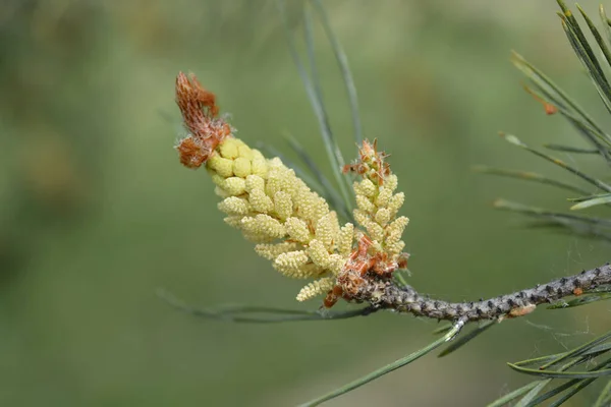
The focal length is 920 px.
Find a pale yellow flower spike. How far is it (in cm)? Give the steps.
Location: (286, 197)
Edges: (176, 100), (396, 260)
Size in pixels = √((396 − 176)² + (260 − 100)²) = 272 px
True size ≈ 3.6 cm
Distance = focal length × true size / size in pixels = 920 × 3.6 / 272 = 12.2 cm
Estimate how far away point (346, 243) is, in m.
0.12
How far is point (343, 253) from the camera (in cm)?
12.1
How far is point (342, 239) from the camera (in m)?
0.12
